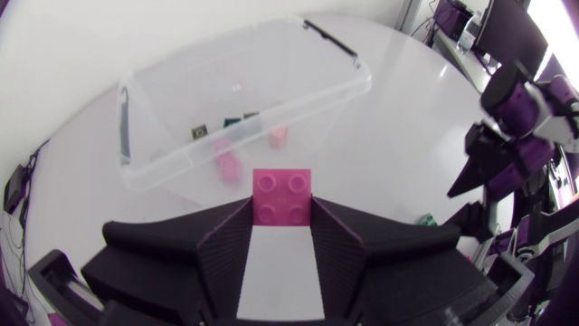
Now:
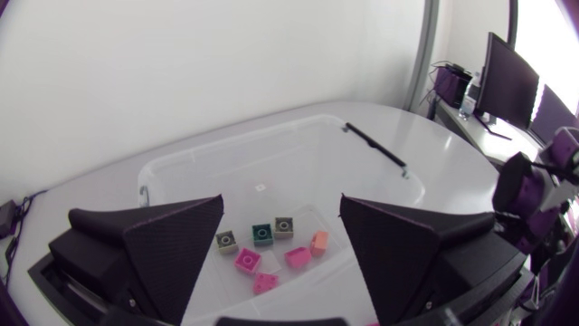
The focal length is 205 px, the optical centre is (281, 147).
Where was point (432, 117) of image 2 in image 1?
[430, 45]
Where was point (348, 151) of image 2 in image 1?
[307, 45]
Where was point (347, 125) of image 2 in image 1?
[306, 22]
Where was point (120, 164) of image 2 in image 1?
[113, 89]
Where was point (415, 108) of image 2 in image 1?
[408, 29]
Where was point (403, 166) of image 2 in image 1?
[354, 55]
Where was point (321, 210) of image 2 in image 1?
[291, 106]
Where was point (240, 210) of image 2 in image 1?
[212, 104]
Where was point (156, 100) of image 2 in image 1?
[141, 25]
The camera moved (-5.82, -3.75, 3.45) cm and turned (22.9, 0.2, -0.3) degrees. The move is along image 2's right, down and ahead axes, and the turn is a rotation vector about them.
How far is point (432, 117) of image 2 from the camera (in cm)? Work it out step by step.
Same point in image 1: (430, 45)
Lens distortion: too large to triangulate
Depth ≈ 115.7 cm
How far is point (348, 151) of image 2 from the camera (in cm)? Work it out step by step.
Same point in image 1: (307, 45)
Lens distortion: too large to triangulate
Depth ≈ 28.3 cm
